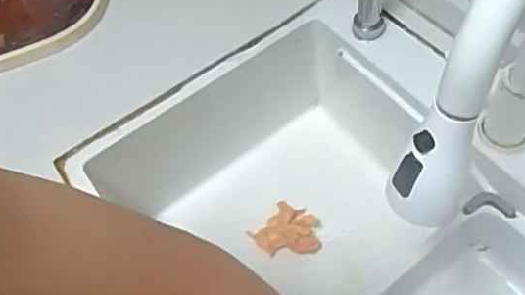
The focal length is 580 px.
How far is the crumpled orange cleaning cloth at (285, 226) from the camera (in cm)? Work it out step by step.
Endpoints: (248, 235), (318, 235)
Actual size ≈ 9.7 cm
Size in pixels = 318 − 248 = 70 px
Depth = focal length × actual size ÷ size in pixels = 580 × 9.7 ÷ 70 = 80.4 cm
